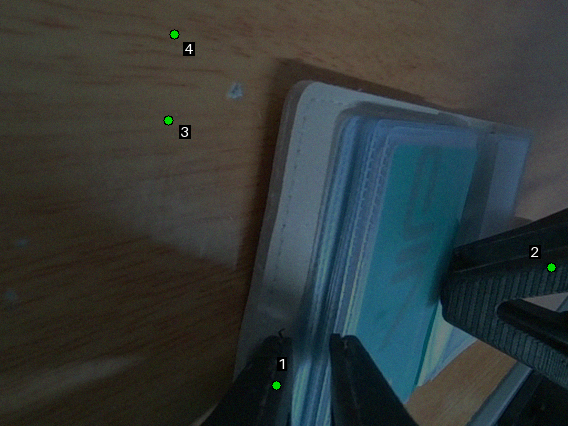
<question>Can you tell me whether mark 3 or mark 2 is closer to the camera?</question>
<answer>Mark 3</answer>
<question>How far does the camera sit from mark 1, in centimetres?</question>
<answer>7.5 cm</answer>
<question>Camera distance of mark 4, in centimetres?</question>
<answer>6.3 cm</answer>
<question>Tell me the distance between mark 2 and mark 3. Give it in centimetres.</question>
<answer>10.7 cm</answer>
